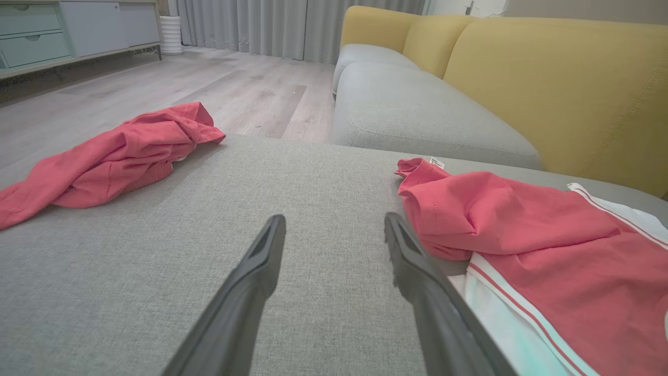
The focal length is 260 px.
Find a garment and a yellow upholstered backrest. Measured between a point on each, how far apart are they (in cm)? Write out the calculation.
Garment: at (121, 161), depth ≈ 25.1 cm
Yellow upholstered backrest: at (567, 76), depth ≈ 68.7 cm
Offset in the image plane ≈ 92.5 cm
Depth offset = 68.7 − 25.1 = 43.6 cm
Straight-line distance = √(offset in the image plane² + depth offset²) = √(92.5² + 43.6²) = 102.3 cm
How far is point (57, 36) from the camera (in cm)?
144.4
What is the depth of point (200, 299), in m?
0.192
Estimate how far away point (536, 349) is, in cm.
18.5
